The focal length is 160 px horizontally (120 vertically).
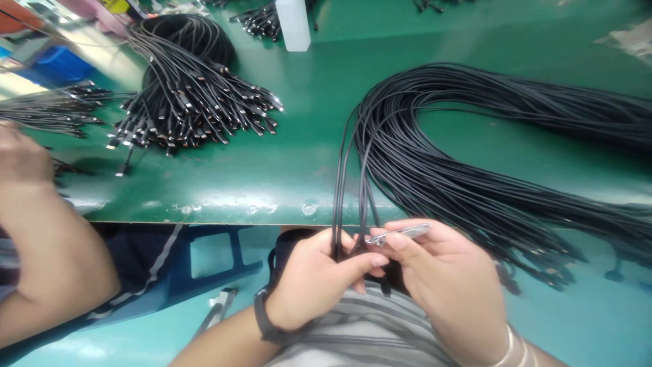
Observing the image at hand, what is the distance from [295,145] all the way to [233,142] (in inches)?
4.62

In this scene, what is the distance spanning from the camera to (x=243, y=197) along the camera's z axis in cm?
24.3

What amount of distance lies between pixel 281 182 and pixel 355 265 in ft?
0.563

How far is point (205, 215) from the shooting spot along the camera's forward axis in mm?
236

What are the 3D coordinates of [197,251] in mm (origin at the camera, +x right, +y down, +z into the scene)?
(-757, 563, 992)

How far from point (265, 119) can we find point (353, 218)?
27.5 centimetres

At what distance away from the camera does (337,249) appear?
0.524ft

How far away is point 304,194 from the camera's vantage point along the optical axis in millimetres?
237

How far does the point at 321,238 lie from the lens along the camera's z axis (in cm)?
15.8

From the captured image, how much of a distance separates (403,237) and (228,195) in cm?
24.1

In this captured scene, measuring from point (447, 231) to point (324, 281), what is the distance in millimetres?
118

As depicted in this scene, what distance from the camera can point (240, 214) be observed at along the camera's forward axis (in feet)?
0.767

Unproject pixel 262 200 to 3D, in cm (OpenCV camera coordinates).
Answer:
(-8.6, 3.6, 23.9)

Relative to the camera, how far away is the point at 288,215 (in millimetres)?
225

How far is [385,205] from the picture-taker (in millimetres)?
219

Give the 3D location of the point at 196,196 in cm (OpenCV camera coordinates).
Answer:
(-19.3, 2.9, 25.1)

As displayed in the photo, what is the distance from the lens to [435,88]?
0.926ft

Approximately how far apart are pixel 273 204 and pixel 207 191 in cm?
11.3
